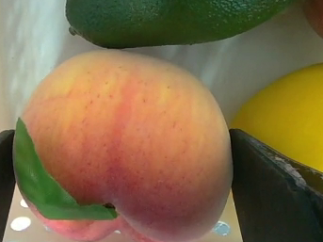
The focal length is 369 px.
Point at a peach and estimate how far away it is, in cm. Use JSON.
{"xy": [131, 128], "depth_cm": 11.2}
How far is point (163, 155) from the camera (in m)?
0.111
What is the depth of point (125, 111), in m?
0.113
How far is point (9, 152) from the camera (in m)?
0.133
